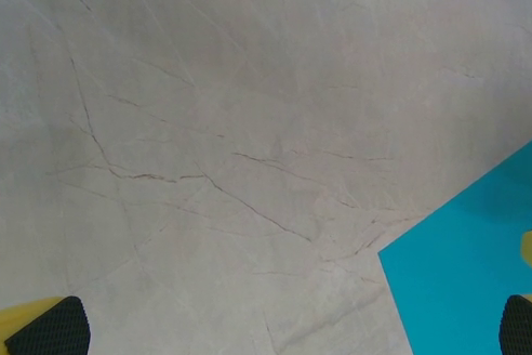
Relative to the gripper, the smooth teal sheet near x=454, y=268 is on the right.
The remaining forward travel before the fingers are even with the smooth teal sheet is 0.125m.
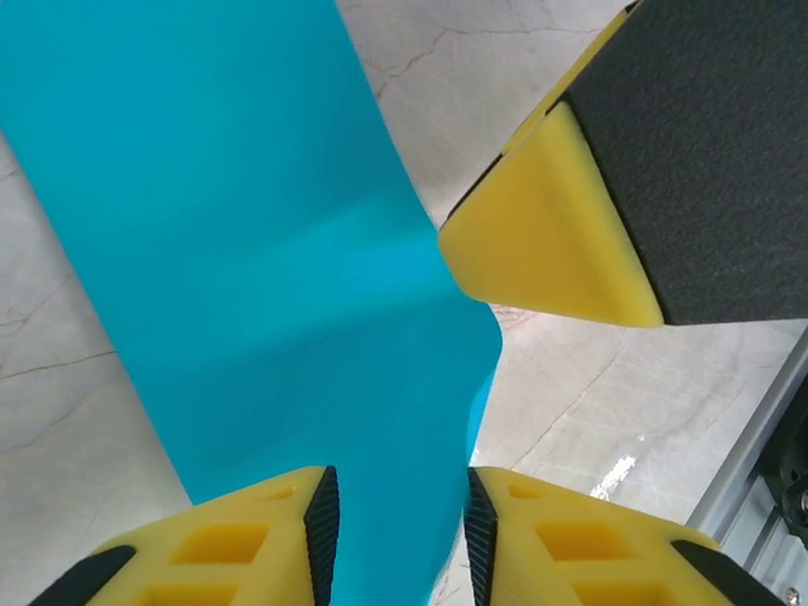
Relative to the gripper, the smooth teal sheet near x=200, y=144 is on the left.
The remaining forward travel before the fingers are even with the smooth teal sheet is 0.080m.
